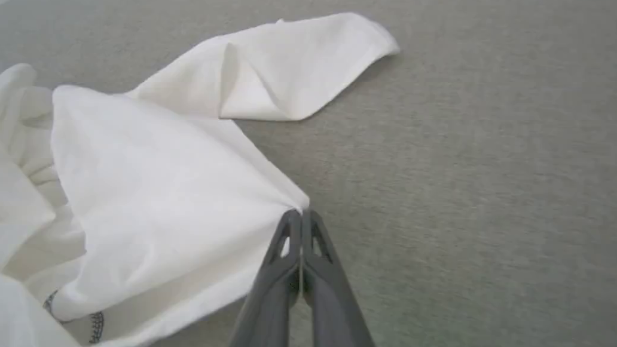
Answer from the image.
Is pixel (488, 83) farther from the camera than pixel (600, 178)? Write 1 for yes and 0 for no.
1
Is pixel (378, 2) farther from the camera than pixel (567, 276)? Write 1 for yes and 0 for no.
1
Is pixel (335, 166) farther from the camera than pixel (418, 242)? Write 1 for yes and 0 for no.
1
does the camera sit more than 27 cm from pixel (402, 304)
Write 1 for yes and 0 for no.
0
